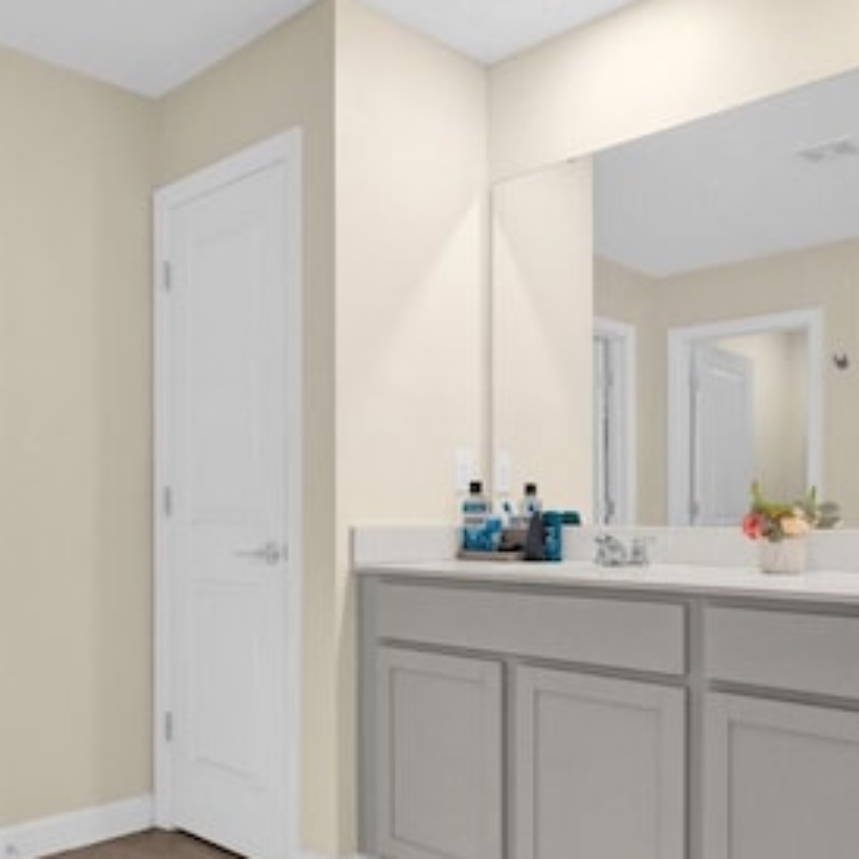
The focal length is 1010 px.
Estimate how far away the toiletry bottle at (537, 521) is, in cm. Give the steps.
Endpoints: (534, 482), (537, 562)
Physical span ≈ 22.7 cm
Apparent span = √((537 - 534)² + (562 - 482)²) = 80 px
Distance from the camera = focal length · physical span / apparent span = 1010 · 22.7 / 80 = 286.6 cm
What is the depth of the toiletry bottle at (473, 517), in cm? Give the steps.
Endpoints: (478, 479), (474, 553)
Physical span ≈ 22.3 cm
Apparent span = √((478 - 474)² + (553 - 479)²) = 74 px
Distance from the camera = focal length · physical span / apparent span = 1010 · 22.3 / 74 = 304.4 cm
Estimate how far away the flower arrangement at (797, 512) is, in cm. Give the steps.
Endpoints: (746, 511), (840, 520)
Physical span ≈ 22.9 cm
Apparent span = √((840 - 746)² + (520 - 511)²) = 94 px
Distance from the camera = focal length · physical span / apparent span = 1010 · 22.9 / 94 = 246.1 cm
